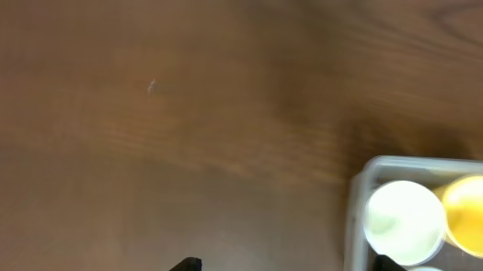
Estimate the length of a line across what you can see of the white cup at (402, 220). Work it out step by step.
Actual size: about 7.9 cm
Edge pixels: (367, 203), (442, 241)
Size in pixels = sqrt((442 - 367)^2 + (241 - 203)^2) = 84 px
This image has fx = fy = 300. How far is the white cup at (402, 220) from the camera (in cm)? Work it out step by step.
Distance from the camera = focal length * actual size / size in pixels = 300 * 7.9 / 84 = 28.2 cm
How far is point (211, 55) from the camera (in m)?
0.384
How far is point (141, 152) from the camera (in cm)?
36.9
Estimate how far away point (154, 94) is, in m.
0.377
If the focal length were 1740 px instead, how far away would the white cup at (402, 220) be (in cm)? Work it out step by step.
Distance from the camera = focal length * actual size / size in pixels = 1740 * 7.9 / 84 = 163.6 cm
